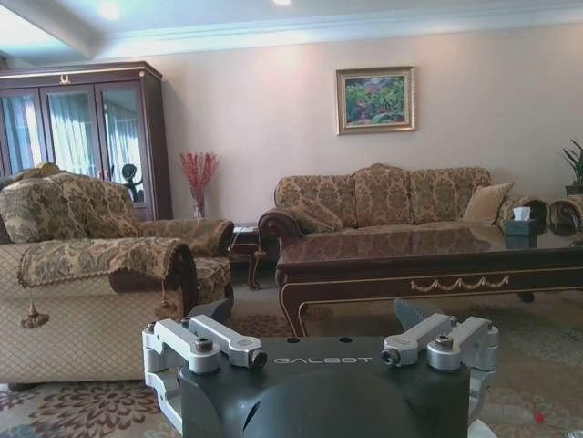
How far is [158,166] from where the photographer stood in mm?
3431

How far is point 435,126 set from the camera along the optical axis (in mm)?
3593

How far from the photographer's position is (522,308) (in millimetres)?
2227

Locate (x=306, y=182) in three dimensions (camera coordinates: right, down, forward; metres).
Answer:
(0.126, -0.387, 3.408)

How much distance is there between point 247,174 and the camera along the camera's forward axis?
3693 millimetres

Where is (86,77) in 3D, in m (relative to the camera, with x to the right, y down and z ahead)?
(-1.872, -1.325, 3.212)

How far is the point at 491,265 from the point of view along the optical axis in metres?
1.620

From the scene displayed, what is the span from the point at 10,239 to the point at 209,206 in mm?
2254

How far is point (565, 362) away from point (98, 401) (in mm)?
2022

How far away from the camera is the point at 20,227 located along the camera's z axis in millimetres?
1473

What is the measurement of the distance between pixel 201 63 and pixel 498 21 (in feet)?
9.694

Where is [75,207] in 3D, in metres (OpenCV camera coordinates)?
(-1.063, -0.079, 1.736)

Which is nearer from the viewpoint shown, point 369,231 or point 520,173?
point 369,231

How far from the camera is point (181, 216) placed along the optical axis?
374.1 centimetres

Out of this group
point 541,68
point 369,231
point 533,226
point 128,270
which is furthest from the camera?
point 541,68

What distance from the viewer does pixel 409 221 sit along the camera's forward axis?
335.2 centimetres

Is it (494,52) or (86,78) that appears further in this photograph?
(494,52)

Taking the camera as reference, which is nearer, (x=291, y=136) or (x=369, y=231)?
(x=369, y=231)

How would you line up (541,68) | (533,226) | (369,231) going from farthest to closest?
(541,68)
(369,231)
(533,226)

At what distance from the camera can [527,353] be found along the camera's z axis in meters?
1.672

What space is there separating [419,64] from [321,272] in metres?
2.853

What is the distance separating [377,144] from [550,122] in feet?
5.651

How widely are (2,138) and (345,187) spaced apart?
127.54 inches
